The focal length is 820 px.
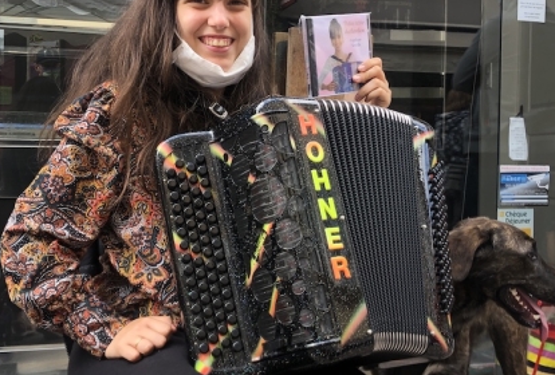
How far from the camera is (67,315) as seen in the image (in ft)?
6.04

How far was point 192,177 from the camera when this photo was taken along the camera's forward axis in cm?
169

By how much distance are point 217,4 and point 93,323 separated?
82 centimetres

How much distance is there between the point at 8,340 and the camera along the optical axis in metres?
4.47

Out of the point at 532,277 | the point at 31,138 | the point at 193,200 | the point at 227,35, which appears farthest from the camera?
the point at 31,138

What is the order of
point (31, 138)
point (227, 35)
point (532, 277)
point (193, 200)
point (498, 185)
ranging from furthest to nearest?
point (498, 185) > point (31, 138) > point (532, 277) > point (227, 35) > point (193, 200)

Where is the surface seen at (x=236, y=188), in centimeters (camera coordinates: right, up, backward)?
(-8, 0, -168)

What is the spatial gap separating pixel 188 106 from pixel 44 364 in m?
2.92

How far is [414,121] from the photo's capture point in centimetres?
200

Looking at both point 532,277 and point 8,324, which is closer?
point 532,277

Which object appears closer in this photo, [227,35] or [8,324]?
[227,35]

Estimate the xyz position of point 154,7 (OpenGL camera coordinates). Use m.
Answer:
(-0.30, 0.44, -1.99)

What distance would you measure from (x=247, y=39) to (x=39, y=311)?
2.75 feet

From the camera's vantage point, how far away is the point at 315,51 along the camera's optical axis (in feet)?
8.55

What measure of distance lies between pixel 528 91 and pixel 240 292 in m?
4.31

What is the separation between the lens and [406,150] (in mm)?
1933

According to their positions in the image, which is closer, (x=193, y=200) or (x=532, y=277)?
(x=193, y=200)

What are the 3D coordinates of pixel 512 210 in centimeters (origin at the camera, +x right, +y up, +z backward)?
(153, -15, -535)

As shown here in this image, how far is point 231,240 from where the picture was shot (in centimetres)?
168

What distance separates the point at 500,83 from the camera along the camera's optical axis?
5.42 m

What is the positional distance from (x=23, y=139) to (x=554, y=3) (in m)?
3.59

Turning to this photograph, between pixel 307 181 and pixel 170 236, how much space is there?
0.30 m

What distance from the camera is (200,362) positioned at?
5.52ft
